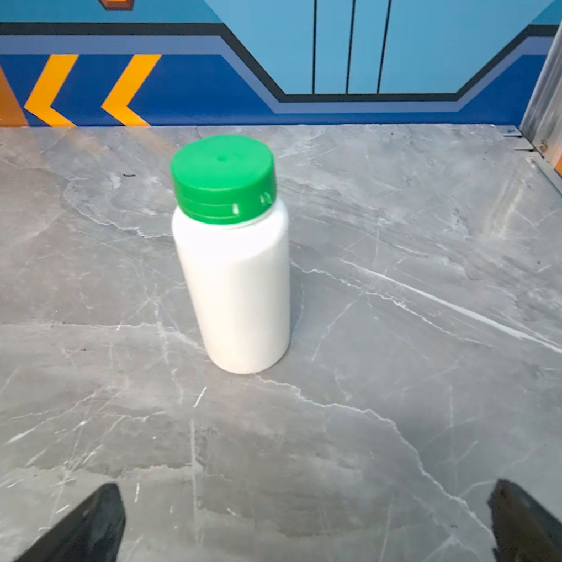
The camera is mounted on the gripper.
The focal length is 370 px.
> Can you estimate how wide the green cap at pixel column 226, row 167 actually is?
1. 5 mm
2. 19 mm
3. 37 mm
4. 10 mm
3
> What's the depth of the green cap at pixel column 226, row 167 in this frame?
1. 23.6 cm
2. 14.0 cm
2
